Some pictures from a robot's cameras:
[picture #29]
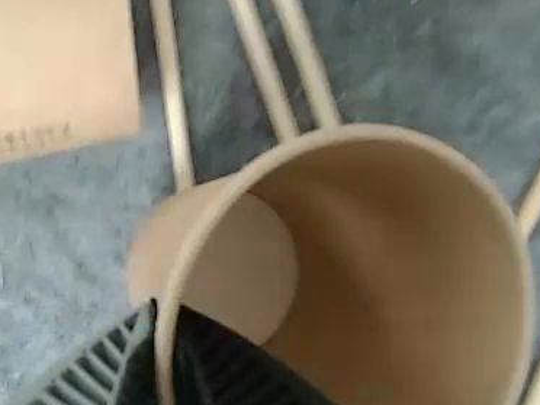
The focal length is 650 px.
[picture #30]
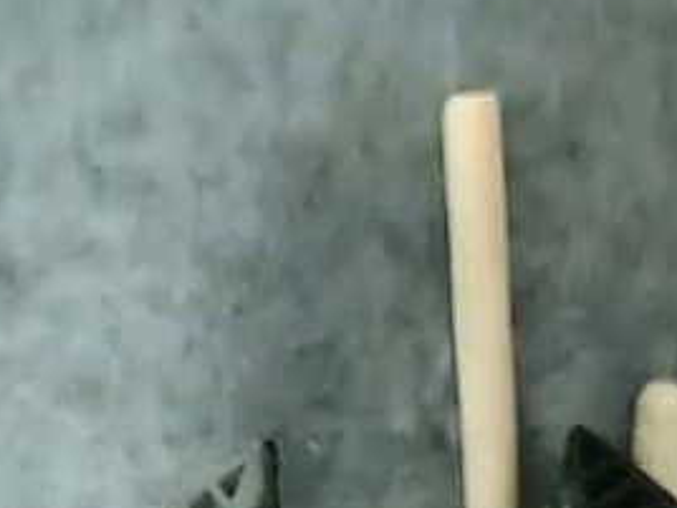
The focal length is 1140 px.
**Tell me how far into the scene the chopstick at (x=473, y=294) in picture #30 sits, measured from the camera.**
4.8 in.

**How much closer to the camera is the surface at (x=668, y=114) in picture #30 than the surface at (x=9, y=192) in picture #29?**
3.5 in.

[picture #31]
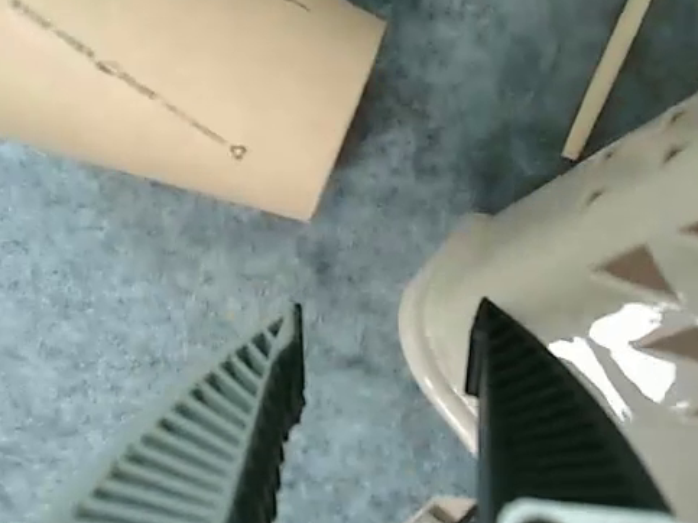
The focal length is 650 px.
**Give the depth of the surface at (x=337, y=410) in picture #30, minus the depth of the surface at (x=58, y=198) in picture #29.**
-3.5 in.

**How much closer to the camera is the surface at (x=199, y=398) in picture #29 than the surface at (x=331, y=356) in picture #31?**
4.0 in.

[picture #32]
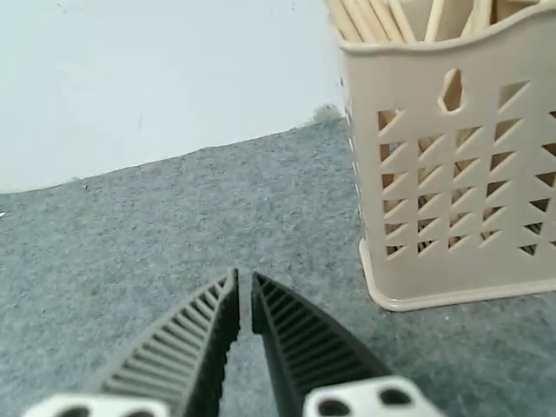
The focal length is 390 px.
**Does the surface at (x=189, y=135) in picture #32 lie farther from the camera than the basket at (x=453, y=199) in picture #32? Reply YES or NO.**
YES.

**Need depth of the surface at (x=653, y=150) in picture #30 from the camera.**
4.9 in.

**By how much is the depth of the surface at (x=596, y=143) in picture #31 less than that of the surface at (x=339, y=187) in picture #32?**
7.0 in.

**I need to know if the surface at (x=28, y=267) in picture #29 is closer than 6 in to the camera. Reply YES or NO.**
NO.

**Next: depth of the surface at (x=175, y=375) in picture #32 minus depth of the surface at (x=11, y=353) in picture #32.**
-8.4 in.

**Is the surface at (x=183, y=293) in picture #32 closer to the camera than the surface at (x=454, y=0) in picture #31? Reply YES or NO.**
NO.

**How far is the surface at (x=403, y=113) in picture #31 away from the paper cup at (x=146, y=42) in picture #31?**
3.1 in.

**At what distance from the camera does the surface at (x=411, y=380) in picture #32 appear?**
8.4 in.

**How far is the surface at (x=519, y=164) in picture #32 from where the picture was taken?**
7.2 in.

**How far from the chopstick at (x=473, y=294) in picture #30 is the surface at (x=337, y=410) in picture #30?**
0.8 in.

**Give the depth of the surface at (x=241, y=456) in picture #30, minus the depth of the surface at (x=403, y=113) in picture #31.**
-2.5 in.

